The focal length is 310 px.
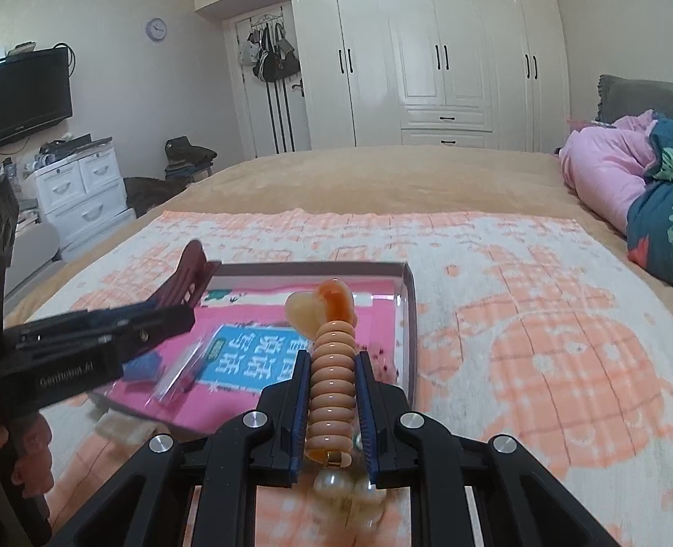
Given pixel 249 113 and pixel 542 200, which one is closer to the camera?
pixel 542 200

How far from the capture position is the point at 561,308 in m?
0.28

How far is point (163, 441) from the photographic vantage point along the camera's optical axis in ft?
0.20

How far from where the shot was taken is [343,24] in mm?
1948

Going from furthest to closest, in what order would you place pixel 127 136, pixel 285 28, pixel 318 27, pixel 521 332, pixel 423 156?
pixel 285 28
pixel 318 27
pixel 127 136
pixel 423 156
pixel 521 332

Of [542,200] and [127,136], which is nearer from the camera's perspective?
[542,200]

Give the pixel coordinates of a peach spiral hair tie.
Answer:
(333,382)

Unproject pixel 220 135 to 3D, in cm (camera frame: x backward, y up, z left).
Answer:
(-282.0, 144.5, 119.5)

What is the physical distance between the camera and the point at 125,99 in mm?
1571

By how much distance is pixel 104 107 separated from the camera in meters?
1.40

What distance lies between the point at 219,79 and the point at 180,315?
11.255 feet

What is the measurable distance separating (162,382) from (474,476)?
0.867 ft

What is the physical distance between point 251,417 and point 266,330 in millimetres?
244

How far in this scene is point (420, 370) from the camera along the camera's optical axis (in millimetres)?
244

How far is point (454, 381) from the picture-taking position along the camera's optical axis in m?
0.23

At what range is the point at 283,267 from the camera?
0.37 meters

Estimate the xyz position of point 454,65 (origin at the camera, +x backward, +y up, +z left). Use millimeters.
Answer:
(-1946, 1703, -961)

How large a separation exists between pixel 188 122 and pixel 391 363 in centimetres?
286.7
